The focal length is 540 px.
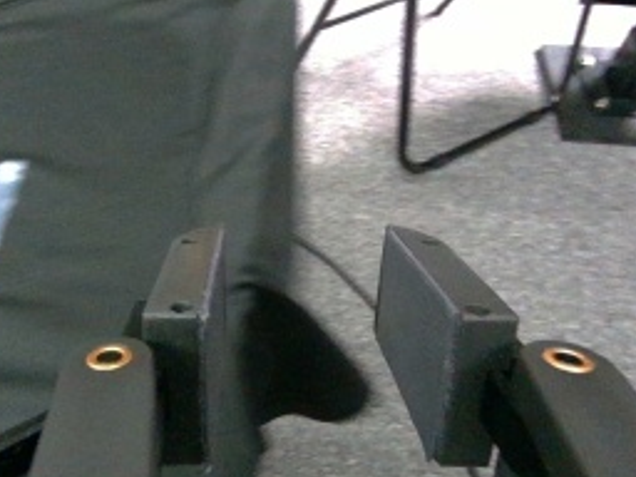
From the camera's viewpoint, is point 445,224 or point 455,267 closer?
point 455,267

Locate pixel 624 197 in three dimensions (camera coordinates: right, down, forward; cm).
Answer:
(56.7, -7.6, 108.4)

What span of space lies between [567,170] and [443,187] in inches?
9.84

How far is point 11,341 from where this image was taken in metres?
0.156

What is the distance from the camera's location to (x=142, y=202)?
0.189 metres

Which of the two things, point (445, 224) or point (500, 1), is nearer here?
point (445, 224)

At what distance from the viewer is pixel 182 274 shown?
0.271 ft

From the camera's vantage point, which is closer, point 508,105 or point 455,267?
point 455,267

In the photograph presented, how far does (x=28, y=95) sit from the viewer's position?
0.713ft

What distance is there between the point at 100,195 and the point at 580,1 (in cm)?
122.9

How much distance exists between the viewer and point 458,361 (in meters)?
0.077

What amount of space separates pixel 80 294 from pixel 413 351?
0.121 m

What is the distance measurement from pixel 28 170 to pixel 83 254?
0.048 metres

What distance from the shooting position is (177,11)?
25.5cm

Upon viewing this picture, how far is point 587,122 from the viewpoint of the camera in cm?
117.4

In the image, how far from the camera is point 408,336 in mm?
93

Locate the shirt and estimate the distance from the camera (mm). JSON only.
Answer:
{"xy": [33, 88], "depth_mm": 220}

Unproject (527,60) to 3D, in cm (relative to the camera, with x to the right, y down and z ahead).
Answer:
(47.3, -40.5, 130.5)
